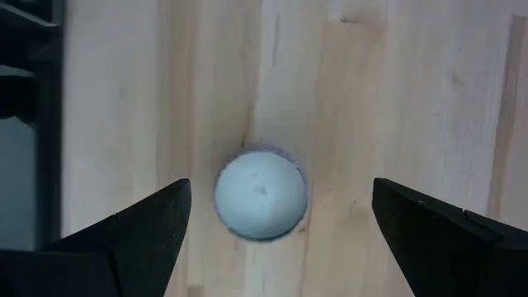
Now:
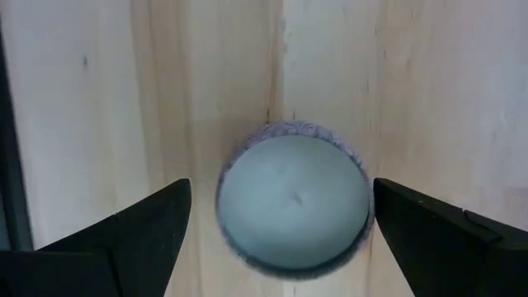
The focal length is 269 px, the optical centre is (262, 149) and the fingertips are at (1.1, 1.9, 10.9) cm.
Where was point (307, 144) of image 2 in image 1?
[271, 159]
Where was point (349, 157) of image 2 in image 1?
[296, 169]
